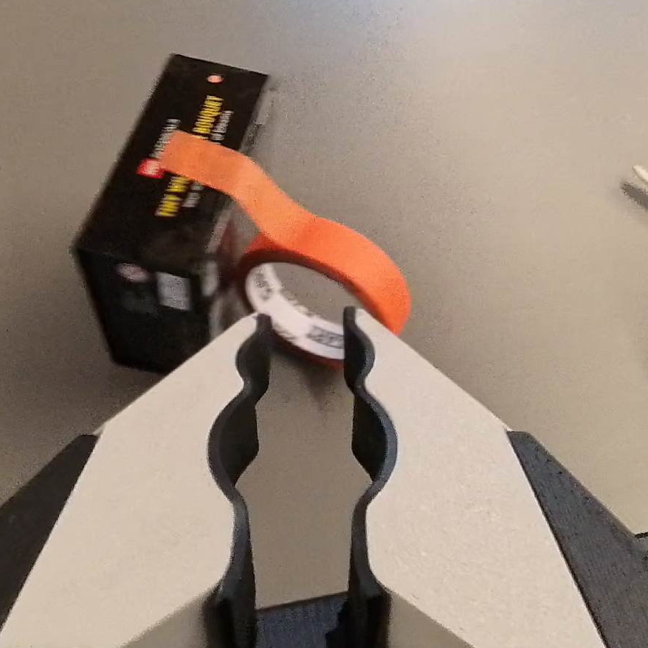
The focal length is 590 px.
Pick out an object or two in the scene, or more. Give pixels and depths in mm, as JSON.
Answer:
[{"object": "black box", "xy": [170, 200], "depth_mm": 272}, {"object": "orange tape roll", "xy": [336, 269], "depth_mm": 289}]

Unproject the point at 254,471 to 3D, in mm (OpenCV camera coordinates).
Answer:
(-40, 85, 326)

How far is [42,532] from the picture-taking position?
0.075 m

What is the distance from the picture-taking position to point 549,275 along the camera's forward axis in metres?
0.430

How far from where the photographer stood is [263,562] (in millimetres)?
301

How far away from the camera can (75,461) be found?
88mm

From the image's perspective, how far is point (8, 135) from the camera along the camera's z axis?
0.427 m

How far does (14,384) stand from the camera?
1.092ft

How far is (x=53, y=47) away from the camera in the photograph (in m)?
0.478

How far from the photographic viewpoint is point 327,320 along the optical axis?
38.4 centimetres
